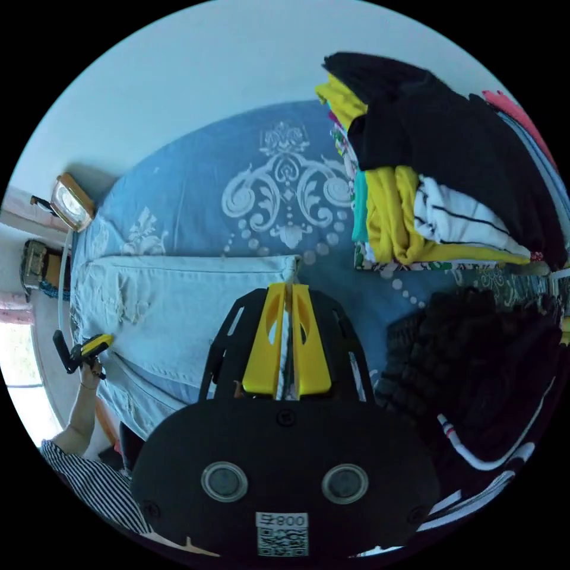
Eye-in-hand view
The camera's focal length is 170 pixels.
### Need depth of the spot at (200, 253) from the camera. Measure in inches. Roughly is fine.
11 in.

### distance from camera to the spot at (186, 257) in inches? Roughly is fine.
11 in.

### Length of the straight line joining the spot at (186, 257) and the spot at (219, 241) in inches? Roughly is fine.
3 in.

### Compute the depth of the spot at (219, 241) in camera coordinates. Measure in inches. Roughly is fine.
11 in.

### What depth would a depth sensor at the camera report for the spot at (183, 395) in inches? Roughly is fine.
11 in.

